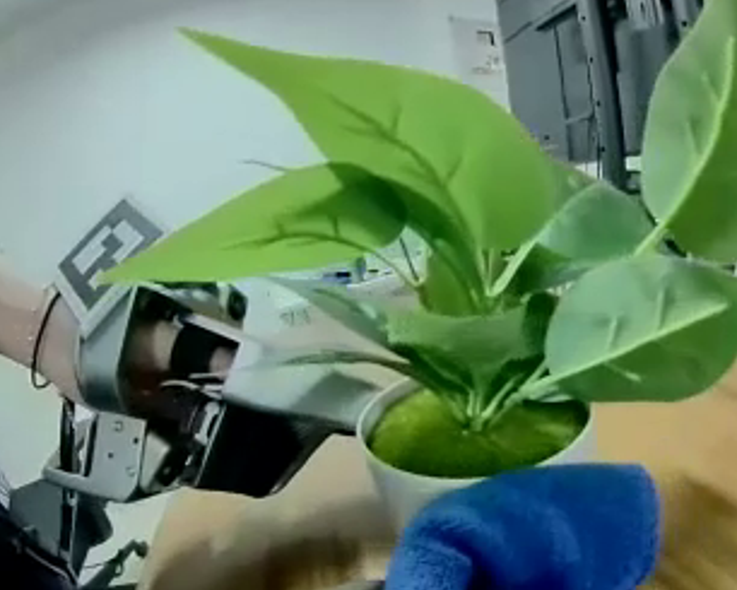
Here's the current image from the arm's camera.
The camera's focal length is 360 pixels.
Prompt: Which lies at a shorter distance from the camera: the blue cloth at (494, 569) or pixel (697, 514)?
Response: the blue cloth at (494, 569)

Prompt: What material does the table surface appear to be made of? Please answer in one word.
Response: Wood

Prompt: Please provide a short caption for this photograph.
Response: Robotic gripper near a tabletop arrangement

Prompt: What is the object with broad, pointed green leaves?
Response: It is a potted plant.

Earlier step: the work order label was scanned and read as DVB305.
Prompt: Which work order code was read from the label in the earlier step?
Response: DVB305

